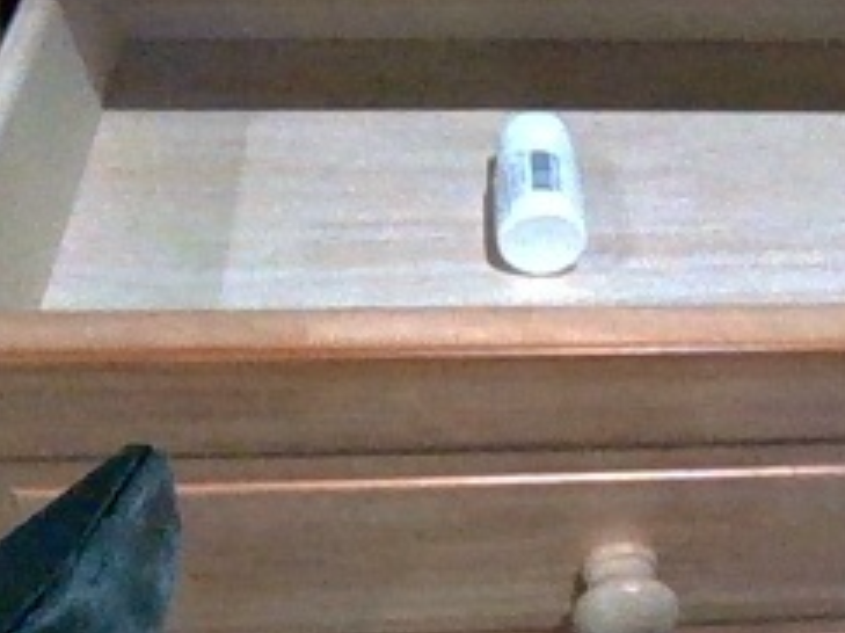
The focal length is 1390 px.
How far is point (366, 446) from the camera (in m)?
0.30
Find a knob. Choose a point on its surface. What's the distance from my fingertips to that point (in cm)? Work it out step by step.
Where the fingertips would meet: at (721, 507), depth ~ 10.2 cm
Knob: at (627, 610), depth ~ 31.3 cm
Forward = object depth - fingertip depth = 31.3 - 10.2 = 21.1 cm
Right of the fingertips ~ -0.3 cm
Down from the fingertips ~ 6.8 cm
Total distance = sqrt(forward**2 + right**2 + down**2) = sqrt(21.1**2 + (-0.3)**2 + 6.8**2) = 22.2 cm
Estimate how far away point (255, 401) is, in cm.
28.5
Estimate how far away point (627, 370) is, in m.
0.29
